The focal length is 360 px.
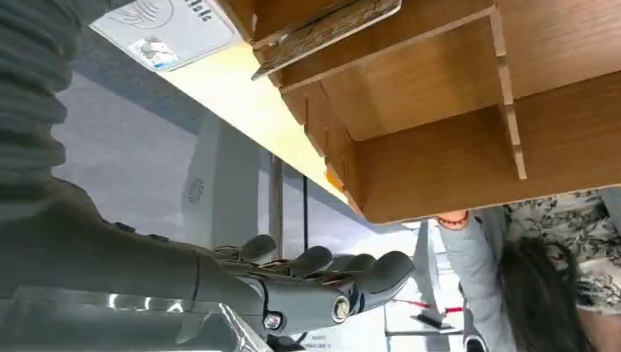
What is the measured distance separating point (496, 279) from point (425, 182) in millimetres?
600

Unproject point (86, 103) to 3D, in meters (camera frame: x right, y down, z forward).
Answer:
(-0.985, -0.317, 1.556)

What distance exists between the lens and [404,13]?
0.157 meters

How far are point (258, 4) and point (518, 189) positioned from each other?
0.169 metres

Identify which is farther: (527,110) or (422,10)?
(527,110)

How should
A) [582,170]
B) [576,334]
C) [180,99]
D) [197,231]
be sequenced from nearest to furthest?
[582,170] < [576,334] < [197,231] < [180,99]

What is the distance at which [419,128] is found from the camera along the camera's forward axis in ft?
0.795

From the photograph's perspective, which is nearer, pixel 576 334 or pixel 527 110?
pixel 527 110

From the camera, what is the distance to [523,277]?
677 millimetres

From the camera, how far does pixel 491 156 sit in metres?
0.214

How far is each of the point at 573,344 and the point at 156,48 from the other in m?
0.764

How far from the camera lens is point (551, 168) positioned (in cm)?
19.7

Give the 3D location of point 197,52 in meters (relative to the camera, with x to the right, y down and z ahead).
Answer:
(-0.076, -0.083, 0.240)

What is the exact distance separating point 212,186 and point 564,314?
0.951m

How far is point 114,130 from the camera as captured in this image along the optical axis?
5.829 ft

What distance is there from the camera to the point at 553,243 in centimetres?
69.2

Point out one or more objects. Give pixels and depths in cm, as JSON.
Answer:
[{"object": "white printed card", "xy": [163, 22], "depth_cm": 21.5}]

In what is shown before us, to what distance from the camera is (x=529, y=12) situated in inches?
7.06
